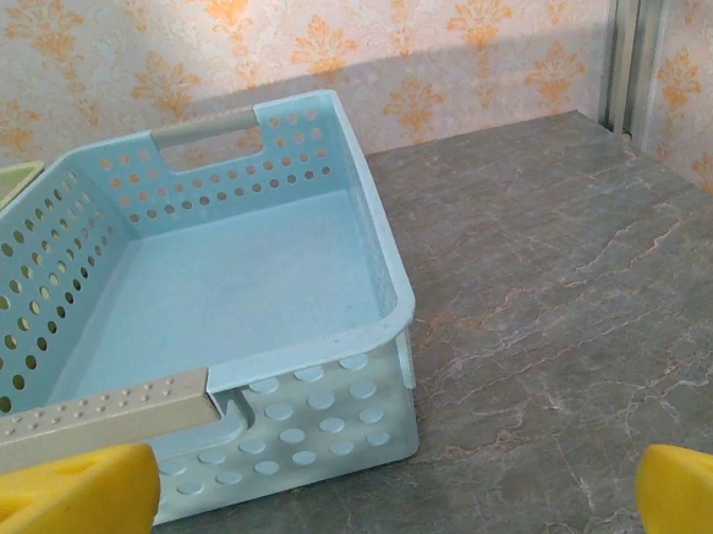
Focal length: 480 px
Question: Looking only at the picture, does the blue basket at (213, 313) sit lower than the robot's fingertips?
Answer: no

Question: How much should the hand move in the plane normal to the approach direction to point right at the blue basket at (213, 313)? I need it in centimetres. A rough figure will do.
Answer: left 12 cm, down 7 cm

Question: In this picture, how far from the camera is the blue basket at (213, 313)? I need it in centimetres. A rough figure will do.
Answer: 30 cm

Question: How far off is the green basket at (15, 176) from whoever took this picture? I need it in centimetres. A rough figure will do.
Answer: 34 cm

